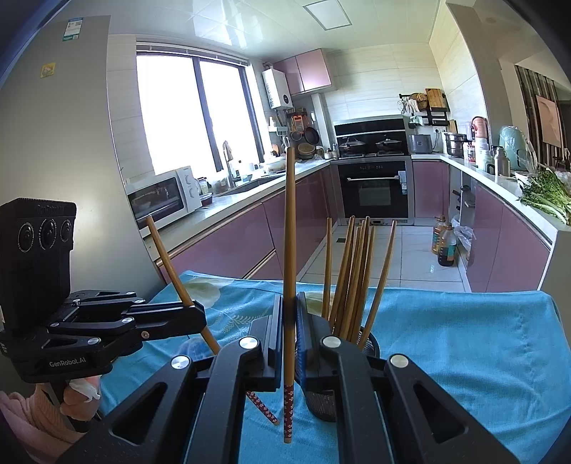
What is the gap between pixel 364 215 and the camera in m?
2.40

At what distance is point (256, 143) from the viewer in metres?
2.31

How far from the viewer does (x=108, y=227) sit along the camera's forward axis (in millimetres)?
449

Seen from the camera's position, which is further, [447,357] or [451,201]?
[451,201]

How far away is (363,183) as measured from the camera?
2227 mm

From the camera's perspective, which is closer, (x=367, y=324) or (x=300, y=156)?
(x=367, y=324)

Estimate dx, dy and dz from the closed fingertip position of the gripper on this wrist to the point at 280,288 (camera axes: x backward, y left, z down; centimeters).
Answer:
(-31.4, 1.4, 4.8)

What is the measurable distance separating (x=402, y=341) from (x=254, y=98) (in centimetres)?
261.1

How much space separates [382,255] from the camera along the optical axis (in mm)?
1818

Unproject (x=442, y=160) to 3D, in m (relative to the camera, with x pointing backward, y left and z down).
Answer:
(-1.662, -1.567, -0.869)

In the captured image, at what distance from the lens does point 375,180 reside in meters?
2.15

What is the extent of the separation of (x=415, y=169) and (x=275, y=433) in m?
2.37

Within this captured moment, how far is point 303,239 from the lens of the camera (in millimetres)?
1779

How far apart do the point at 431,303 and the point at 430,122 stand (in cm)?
269.5

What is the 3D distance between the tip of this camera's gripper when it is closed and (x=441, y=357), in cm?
25.8

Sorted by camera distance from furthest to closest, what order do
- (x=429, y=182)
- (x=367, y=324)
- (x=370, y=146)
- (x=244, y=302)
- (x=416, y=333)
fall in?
(x=370, y=146), (x=429, y=182), (x=244, y=302), (x=416, y=333), (x=367, y=324)

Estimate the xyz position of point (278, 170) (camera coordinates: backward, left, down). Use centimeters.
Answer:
(-211.2, 8.4, -76.5)

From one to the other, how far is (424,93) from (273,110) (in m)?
1.90

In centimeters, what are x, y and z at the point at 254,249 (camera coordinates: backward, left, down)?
(-119.4, 17.5, 1.2)

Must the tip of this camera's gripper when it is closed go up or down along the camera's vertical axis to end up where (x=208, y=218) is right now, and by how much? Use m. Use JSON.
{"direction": "up", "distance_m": 0.160}

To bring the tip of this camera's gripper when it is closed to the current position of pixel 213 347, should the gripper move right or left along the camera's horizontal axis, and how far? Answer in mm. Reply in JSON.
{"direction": "left", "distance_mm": 50}

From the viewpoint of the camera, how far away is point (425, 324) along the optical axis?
0.902 ft

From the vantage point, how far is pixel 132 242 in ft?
1.71

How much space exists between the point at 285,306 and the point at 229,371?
0.174 ft

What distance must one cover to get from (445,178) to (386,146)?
0.73 metres

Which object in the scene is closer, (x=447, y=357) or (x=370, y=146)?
(x=447, y=357)

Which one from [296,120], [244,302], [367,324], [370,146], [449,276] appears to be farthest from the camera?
[296,120]
